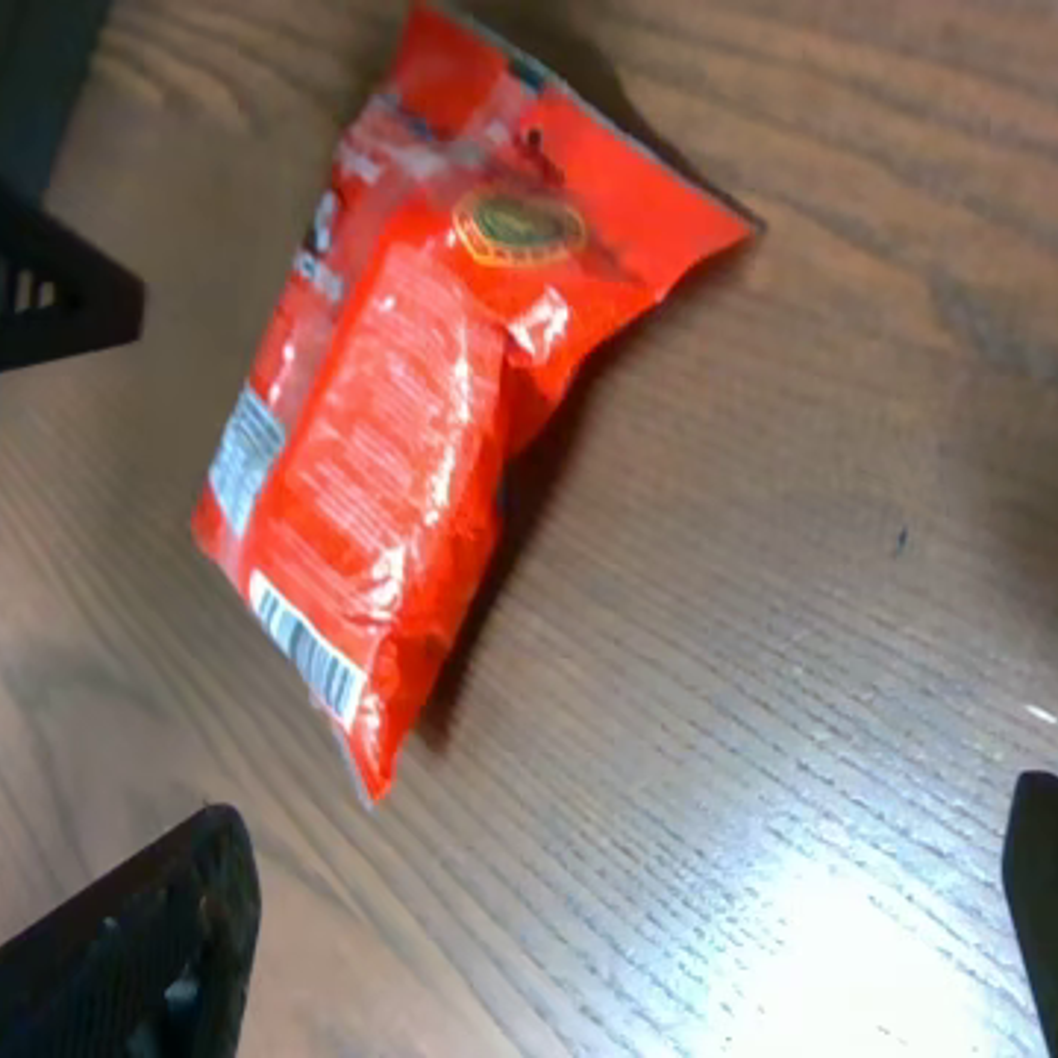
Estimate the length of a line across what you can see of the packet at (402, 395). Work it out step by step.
True size ~ 14.2 cm
Edge pixels: (258, 616), (590, 109)
Size in pixels = sqrt((590 - 258)**2 + (616 - 109)**2) = 606 px
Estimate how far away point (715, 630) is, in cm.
19.6
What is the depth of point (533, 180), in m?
0.21
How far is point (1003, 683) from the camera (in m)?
0.16
